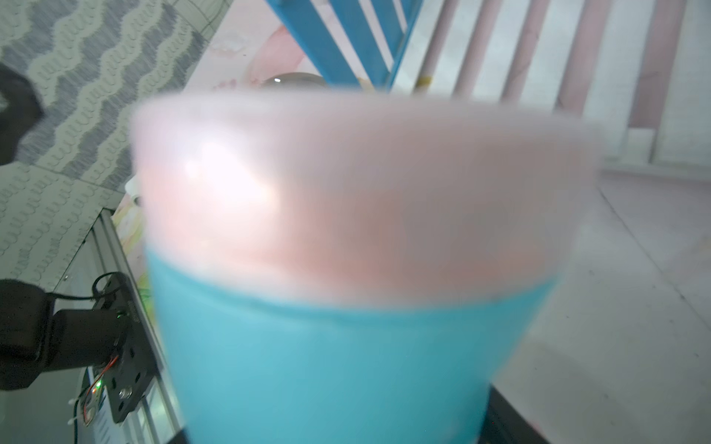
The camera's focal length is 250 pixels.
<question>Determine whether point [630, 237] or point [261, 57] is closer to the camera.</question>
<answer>Point [630, 237].</answer>
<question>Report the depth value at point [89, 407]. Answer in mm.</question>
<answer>309 mm.</answer>
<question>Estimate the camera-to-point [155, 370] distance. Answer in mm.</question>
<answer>286 mm.</answer>
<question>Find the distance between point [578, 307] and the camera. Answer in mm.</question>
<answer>130 mm.</answer>
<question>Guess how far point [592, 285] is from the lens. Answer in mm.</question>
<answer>130 mm.</answer>
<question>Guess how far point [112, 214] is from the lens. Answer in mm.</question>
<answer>518 mm.</answer>
